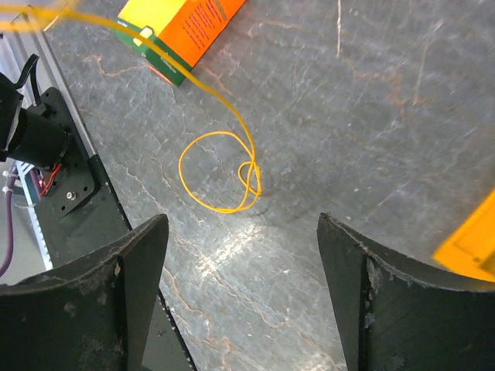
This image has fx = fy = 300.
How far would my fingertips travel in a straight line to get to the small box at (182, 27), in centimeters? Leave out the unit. 26.0
